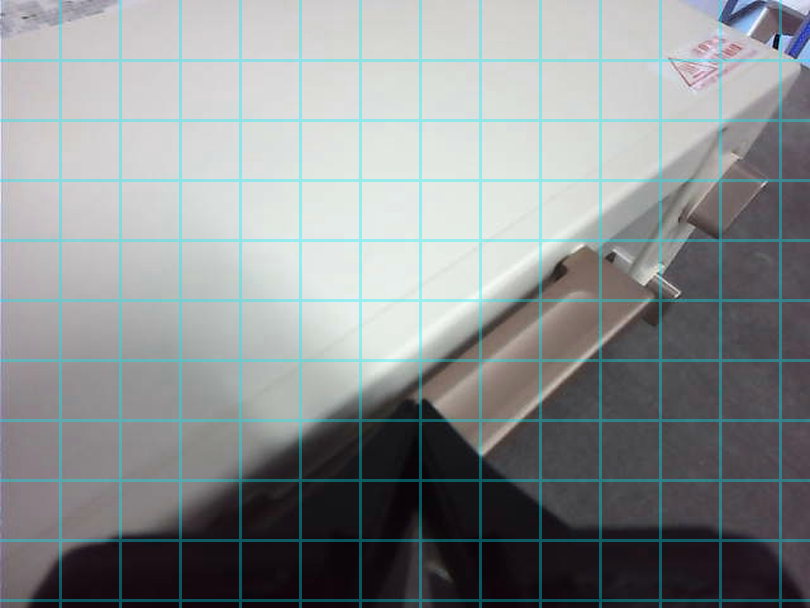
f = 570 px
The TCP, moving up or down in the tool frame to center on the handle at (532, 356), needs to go 0.5 cm up.
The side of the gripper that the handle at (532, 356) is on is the right.
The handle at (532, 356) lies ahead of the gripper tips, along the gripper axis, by 3.2 cm.
